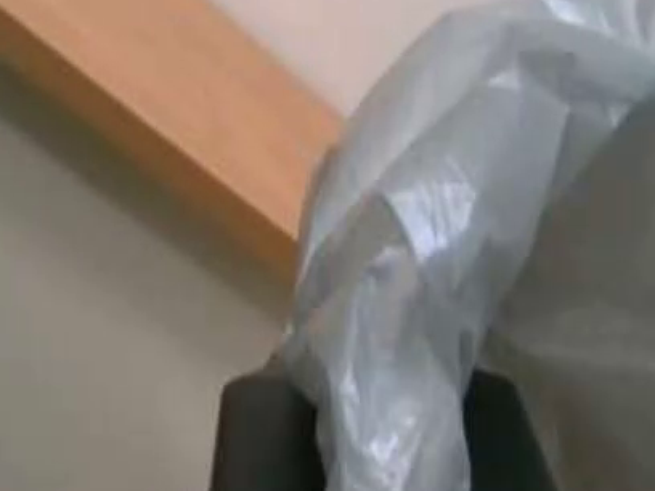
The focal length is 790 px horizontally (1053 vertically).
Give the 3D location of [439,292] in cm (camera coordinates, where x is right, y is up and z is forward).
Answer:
(1.5, -0.5, 11.0)

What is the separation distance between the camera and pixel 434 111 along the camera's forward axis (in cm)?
11.2

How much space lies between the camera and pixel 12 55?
0.26 metres

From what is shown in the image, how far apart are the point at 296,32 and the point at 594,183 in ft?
1.72

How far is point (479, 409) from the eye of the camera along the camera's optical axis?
121 mm

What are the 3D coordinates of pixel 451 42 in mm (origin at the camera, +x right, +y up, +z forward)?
(18, 22, 115)

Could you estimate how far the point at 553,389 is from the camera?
0.14 metres

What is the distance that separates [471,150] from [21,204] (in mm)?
224

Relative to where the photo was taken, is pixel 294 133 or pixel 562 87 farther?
pixel 294 133

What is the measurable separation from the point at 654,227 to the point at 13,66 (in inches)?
8.24

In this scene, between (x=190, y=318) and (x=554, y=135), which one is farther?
(x=190, y=318)

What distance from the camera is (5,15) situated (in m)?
0.26

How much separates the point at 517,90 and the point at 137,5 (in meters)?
0.33

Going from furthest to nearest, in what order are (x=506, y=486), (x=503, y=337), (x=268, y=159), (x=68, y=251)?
1. (x=268, y=159)
2. (x=68, y=251)
3. (x=503, y=337)
4. (x=506, y=486)

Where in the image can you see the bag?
[387,413]

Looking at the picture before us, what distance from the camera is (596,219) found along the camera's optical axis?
4.88 inches

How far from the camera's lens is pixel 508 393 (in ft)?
0.41

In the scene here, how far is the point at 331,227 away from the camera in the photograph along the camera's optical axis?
0.12 m
